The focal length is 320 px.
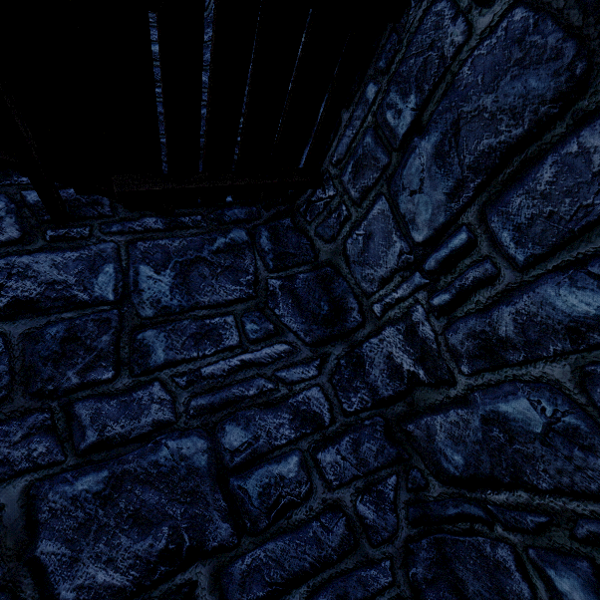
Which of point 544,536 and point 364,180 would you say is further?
point 364,180

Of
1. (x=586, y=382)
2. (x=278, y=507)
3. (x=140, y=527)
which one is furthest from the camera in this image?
(x=278, y=507)

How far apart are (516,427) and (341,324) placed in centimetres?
151

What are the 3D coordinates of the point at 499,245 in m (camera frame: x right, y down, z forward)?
(1.02, -0.28, 1.65)

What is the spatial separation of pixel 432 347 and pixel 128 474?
2204 millimetres

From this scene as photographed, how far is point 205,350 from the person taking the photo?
8.51 ft

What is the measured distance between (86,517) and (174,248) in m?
2.06

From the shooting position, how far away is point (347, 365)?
284 cm

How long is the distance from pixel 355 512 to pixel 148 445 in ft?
5.24

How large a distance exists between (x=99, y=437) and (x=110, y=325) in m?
0.81

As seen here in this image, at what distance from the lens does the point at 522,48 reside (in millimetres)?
1386

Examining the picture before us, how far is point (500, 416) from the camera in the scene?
1839 millimetres

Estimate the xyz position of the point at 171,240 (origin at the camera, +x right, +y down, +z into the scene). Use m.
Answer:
(-1.19, -0.55, 2.93)

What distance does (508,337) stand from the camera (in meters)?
1.70

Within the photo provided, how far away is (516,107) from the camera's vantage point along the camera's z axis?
57.1 inches

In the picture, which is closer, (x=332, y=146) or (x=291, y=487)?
(x=291, y=487)

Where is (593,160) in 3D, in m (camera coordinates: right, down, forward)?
(1.14, -0.54, 1.26)

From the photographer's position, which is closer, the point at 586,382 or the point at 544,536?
the point at 586,382

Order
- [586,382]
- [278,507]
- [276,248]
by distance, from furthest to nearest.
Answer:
[276,248], [278,507], [586,382]

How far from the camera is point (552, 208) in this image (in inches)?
55.5

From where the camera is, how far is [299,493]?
2351mm

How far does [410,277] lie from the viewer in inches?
88.3

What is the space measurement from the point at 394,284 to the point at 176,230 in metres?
2.04
